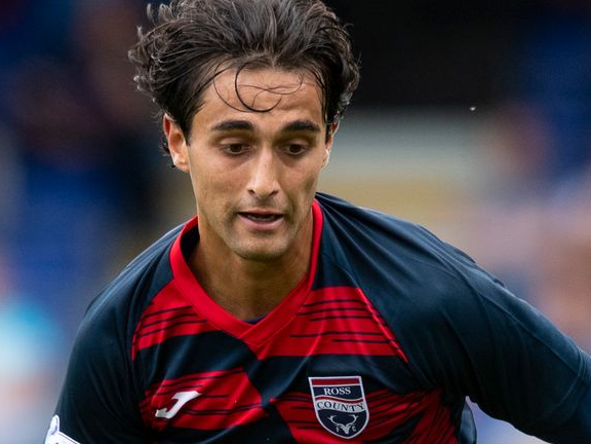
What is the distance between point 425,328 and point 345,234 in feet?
1.82

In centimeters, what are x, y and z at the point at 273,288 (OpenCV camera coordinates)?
(-6, 18, 709)

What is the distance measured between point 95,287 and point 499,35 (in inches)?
115

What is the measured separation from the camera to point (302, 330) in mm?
6977

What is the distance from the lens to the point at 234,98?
260 inches

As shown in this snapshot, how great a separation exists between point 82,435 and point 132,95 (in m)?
7.82

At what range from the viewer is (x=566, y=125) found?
14332 mm

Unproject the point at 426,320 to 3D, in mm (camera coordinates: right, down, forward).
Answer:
(330, 247, 6665)

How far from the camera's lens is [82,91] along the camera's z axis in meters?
14.7

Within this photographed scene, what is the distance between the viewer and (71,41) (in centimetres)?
1487

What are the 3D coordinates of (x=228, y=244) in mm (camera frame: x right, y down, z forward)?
(-173, 57, 6796)

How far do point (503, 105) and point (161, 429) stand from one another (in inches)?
330

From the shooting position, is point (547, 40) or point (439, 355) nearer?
point (439, 355)

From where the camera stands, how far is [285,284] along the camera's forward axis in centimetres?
707

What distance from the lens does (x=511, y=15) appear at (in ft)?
50.2

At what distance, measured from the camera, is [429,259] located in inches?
269

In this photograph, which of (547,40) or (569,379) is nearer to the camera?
(569,379)

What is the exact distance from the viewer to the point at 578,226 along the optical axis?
44.2 feet

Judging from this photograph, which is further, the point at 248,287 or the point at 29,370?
the point at 29,370

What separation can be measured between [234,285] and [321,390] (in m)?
0.41

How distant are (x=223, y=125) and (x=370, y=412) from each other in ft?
2.90
